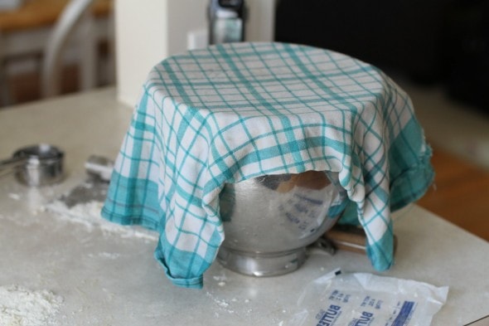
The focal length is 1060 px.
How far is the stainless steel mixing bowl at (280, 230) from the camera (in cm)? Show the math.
Edge pixels: (219, 197), (343, 197)
Actual span: about 12.8 cm
Span in pixels = 343 - 219 = 124 px
Distance = focal length * actual span / span in pixels = 1060 * 12.8 / 124 = 109.4 cm
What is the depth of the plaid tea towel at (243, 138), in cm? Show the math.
Edge pixels: (113, 167), (433, 167)
Actual span: about 32.8 cm
Span in pixels = 433 - 113 = 320 px
Distance = focal length * actual span / span in pixels = 1060 * 32.8 / 320 = 108.7 cm
